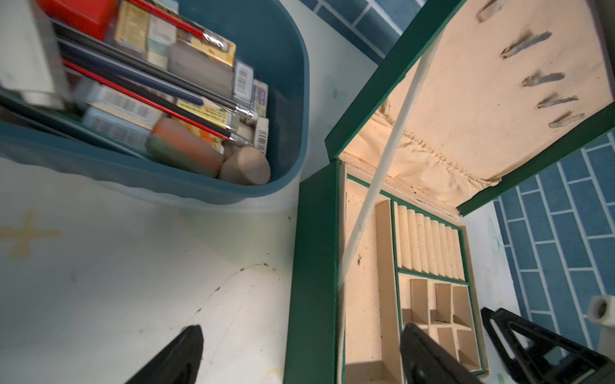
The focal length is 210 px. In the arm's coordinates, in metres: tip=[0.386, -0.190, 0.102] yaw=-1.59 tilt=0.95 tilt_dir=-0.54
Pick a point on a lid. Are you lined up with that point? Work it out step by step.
Lid: pixel (520, 79)
Where the gripper would land if lowered vertically: (234, 308)
Gap right in the image ~ 0.152 m
Gap up in the image ~ 0.156 m
Image right, in the arm's axes = (cos(yaw), sin(yaw)) = (cos(-1.59), sin(-1.59)) = (-0.019, -1.000)
Image up, in the arm's axes = (-sin(yaw), cos(yaw)) = (1.000, -0.019)
Move = gap right * image right + gap up * image up = 0.152 * (-0.019, -1.000) + 0.156 * (1.000, -0.019) = (0.153, -0.155) m
New position = tip + move = (0.386, -0.190) + (0.153, -0.155) = (0.539, -0.345) m
Distance to move = sqrt(0.153**2 + (-0.155)**2) = 0.218 m
Lined up (within 0.02 m)? 0.218 >= 0.02, so no
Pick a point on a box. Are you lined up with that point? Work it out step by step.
Box: pixel (479, 139)
Where the gripper would land if lowered vertically: (234, 308)
Gap right in the image ~ 0.177 m
Gap up in the image ~ 0.136 m
Image right, in the arm's axes = (cos(yaw), sin(yaw)) = (cos(-1.59), sin(-1.59)) = (-0.019, -1.000)
Image up, in the arm's axes = (-sin(yaw), cos(yaw)) = (1.000, -0.019)
Move = gap right * image right + gap up * image up = 0.177 * (-0.019, -1.000) + 0.136 * (1.000, -0.019) = (0.133, -0.180) m
New position = tip + move = (0.386, -0.190) + (0.133, -0.180) = (0.519, -0.370) m
Distance to move = sqrt(0.133**2 + (-0.180)**2) = 0.224 m
Lined up (within 0.02 m)? 0.224 >= 0.02, so no
